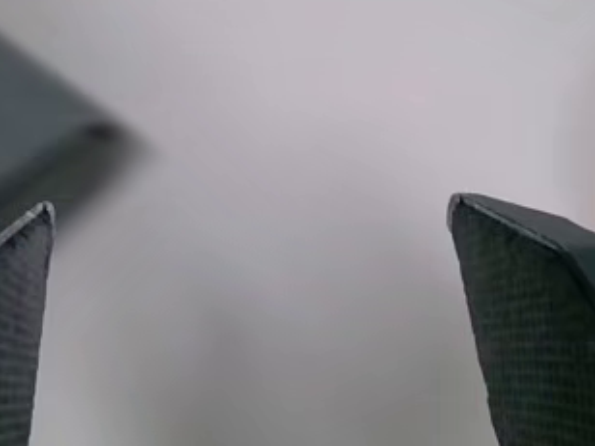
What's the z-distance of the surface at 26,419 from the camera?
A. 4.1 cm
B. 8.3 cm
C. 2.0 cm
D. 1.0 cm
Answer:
B.
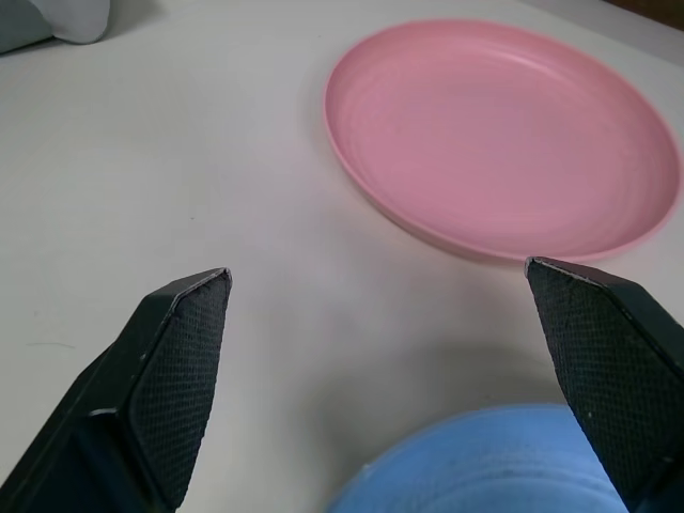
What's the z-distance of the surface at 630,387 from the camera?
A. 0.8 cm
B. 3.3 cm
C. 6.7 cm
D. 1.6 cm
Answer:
C.
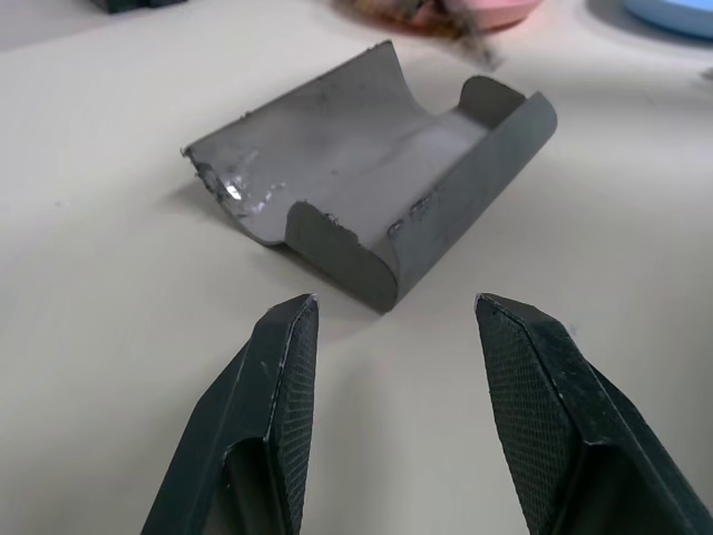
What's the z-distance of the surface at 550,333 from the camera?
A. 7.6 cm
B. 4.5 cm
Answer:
A.
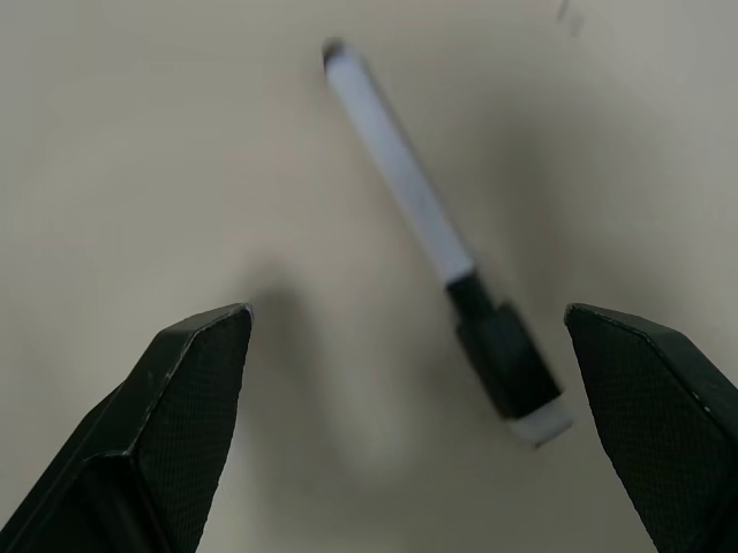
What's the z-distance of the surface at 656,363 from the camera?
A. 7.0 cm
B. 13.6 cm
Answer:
A.
